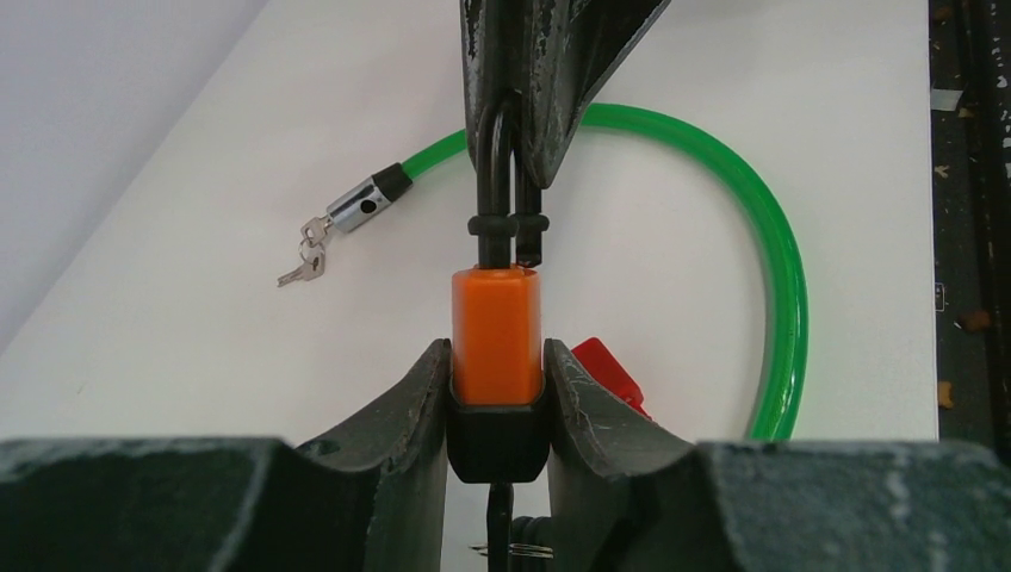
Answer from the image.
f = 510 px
> What's the orange lock near (496, 294)'s width? (in inches)
Approximately 0.7 inches
> How far is the orange lock near (496, 294) from where the picture was taken? (in inches)
Approximately 4.2 inches
> Estimate the camera's range to the silver cylinder near (363, 201). (in inches)
Approximately 13.3 inches
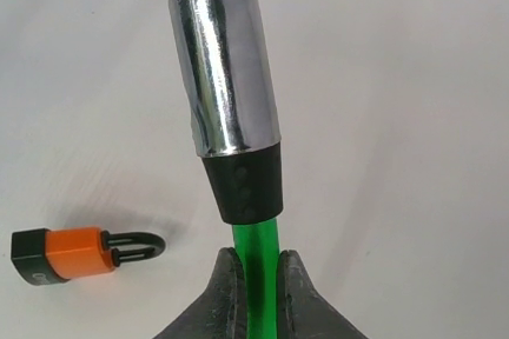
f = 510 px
> How far is the small orange-and-black padlock near (58, 257) from where the picture was taken? (in inches)
Approximately 9.8 inches
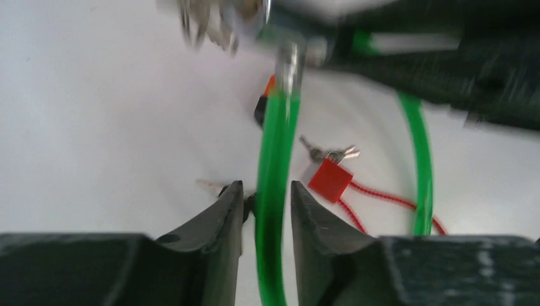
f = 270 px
> How far is the red tag near (330, 181) from where the picture was taken? (in inches)
Approximately 10.1 inches
